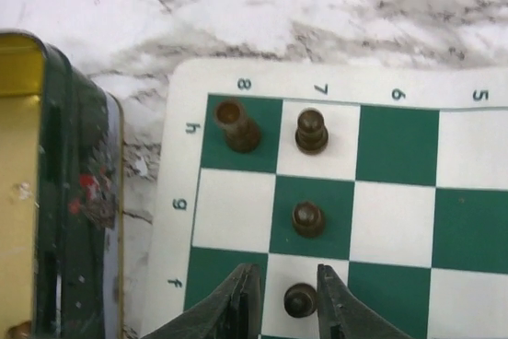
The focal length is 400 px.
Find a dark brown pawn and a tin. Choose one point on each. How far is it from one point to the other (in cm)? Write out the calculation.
Dark brown pawn: pixel (237, 125), depth ~ 16.2 cm
Tin: pixel (16, 181), depth ~ 19.5 cm
Offset across the image ~ 11.6 cm
Depth offset = 19.5 - 16.2 = 3.3 cm
Straight-line distance = sqrt(offset across the image**2 + depth offset**2) = sqrt(11.6**2 + 3.3**2) = 12.1 cm
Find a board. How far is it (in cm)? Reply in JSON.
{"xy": [495, 182], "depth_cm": 18.2}
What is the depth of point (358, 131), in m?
0.189
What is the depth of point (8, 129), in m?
0.198
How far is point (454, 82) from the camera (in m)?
0.189
